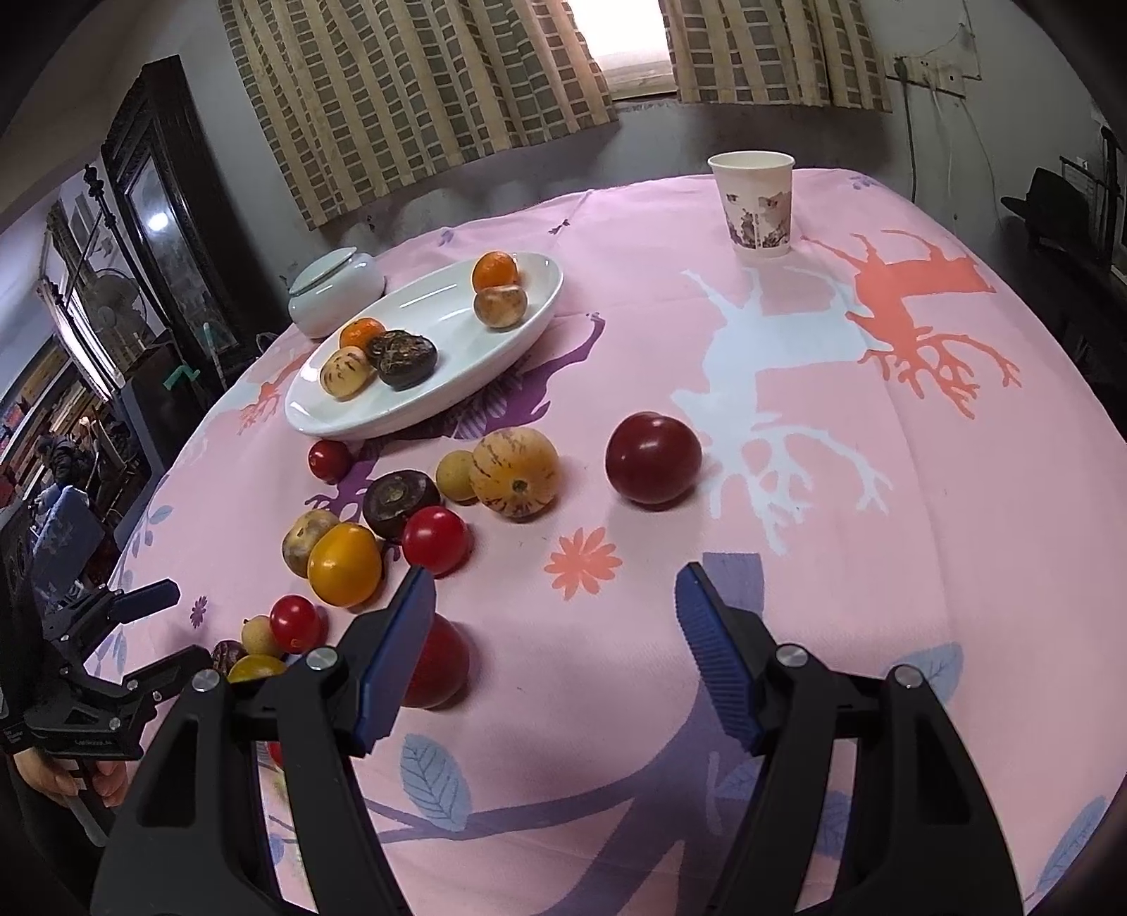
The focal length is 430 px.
Operator: If the dark red plum at [654, 459] is dragged toward the lidded white jar at [337, 289], which side of the dark red plum at [654, 459] trails, right or left?
A. left B. right
Robot: B
Operator: Suppose the frame were flipped horizontally; would the paper cup at [758, 206] then be rightward of the lidded white jar at [337, 289]?
A. yes B. no
Robot: B
Operator: If the paper cup at [758, 206] and the lidded white jar at [337, 289] swapped places, would the paper cup at [758, 206] look bigger to the camera afterward?
A. no B. yes
Robot: A
Operator: If the two were slid sideways, each keeping its distance from the camera, until they overlapped in the picture, which of the lidded white jar at [337, 289] or the paper cup at [758, 206] would be on top?
A. the paper cup B. the lidded white jar
Robot: A
